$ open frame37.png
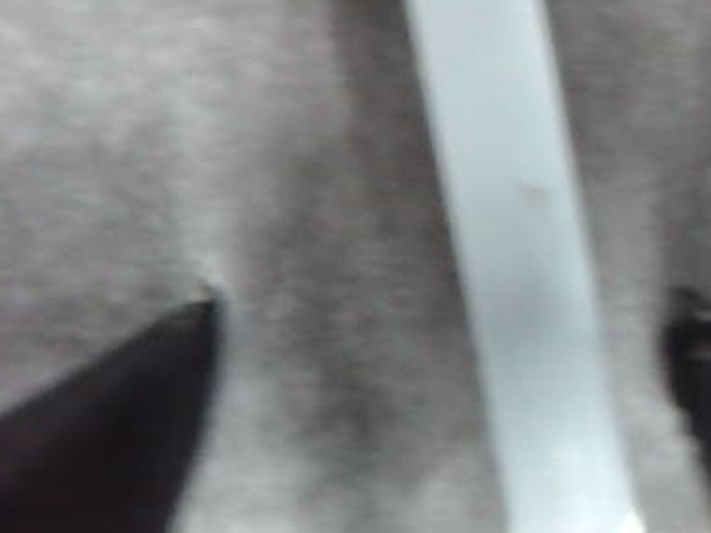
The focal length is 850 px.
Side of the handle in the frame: right.
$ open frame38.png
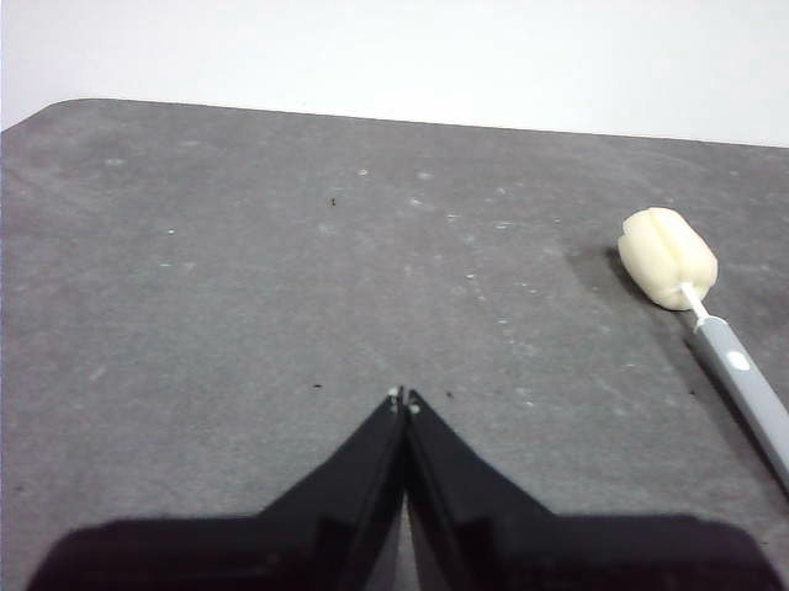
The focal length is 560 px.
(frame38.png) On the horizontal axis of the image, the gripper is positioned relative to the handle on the left.
